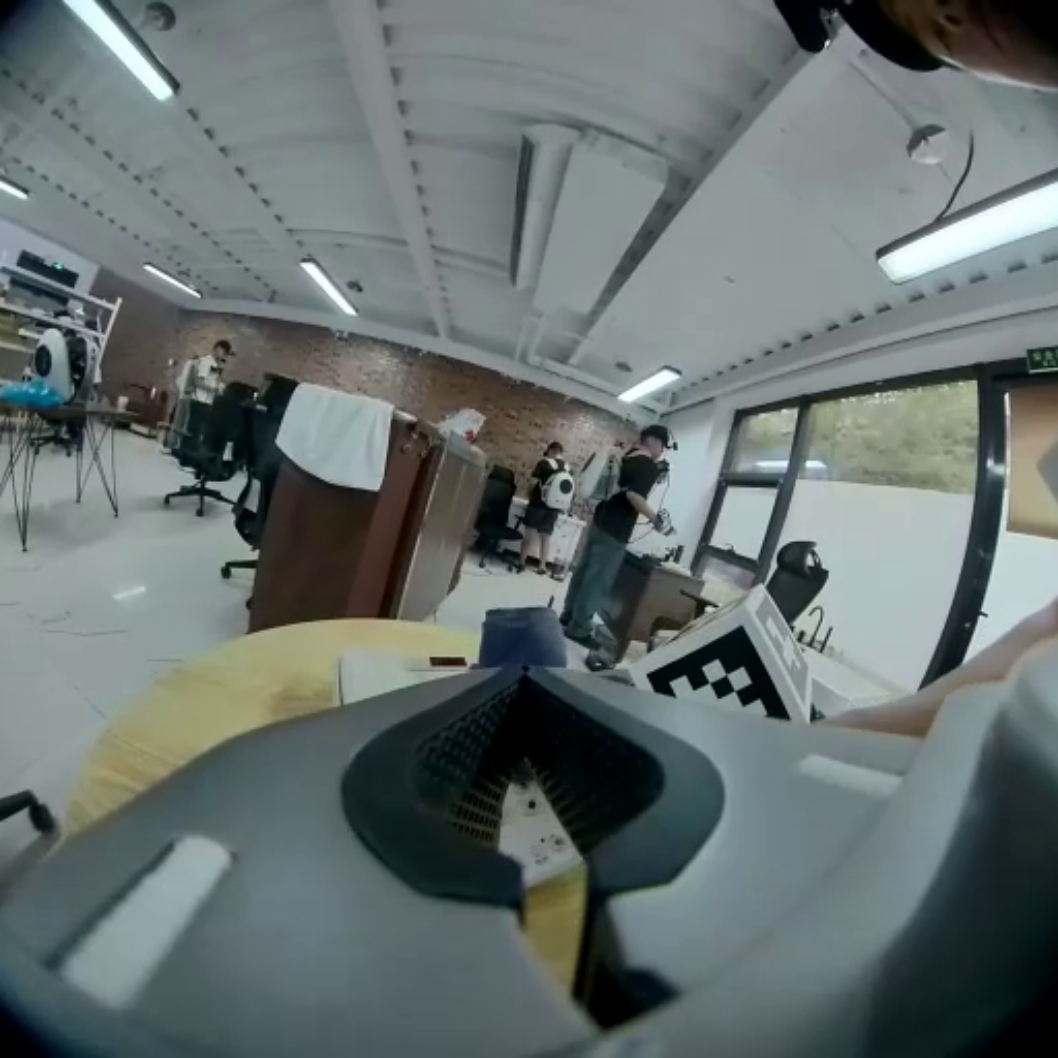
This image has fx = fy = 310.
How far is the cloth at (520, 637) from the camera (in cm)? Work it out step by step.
Physical size ≈ 6.7 cm
Endpoints: (482, 637), (565, 637)
Size in the image = 565 - 482 = 83 px
Depth = focal length · physical size / size in the image = 310 · 6.7 / 83 = 25.0 cm
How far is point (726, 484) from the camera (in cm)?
309.1
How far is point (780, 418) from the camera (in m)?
2.530
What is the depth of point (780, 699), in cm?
9.9
